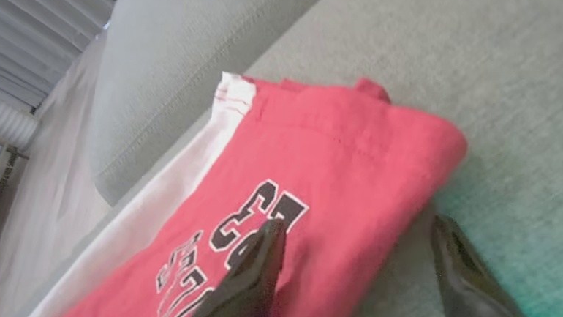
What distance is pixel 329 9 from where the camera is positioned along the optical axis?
0.234 m

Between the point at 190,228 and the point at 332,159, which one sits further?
the point at 190,228

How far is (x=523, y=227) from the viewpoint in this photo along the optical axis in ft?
0.272

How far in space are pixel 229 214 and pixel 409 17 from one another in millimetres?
118

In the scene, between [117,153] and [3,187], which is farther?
[3,187]

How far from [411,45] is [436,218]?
0.086 metres

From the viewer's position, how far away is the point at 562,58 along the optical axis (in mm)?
100

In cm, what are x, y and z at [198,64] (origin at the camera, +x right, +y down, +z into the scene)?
(-9.1, -10.6, 45.1)

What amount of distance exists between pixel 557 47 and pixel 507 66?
1.5 centimetres

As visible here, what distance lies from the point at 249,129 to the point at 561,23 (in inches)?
5.27

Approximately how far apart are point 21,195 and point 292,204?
2764 millimetres

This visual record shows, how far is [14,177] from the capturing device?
9.365 feet

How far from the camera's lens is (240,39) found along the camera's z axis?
432 millimetres

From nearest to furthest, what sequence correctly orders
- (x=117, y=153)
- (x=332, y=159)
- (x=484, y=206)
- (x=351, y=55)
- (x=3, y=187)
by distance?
1. (x=484, y=206)
2. (x=332, y=159)
3. (x=351, y=55)
4. (x=117, y=153)
5. (x=3, y=187)

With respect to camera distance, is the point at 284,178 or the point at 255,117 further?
the point at 255,117

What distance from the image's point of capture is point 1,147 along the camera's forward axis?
9.079 feet

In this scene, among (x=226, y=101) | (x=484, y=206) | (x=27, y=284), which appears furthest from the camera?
(x=27, y=284)

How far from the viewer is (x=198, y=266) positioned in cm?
13.8

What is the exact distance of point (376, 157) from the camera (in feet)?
0.356

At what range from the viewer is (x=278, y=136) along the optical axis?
0.156 meters

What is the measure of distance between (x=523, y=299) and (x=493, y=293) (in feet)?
0.050

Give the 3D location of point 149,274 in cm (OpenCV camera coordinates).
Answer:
(-5.5, 5.0, 16.2)

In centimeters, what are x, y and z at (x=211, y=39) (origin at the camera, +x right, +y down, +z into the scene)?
(-7.5, -13.3, 44.6)
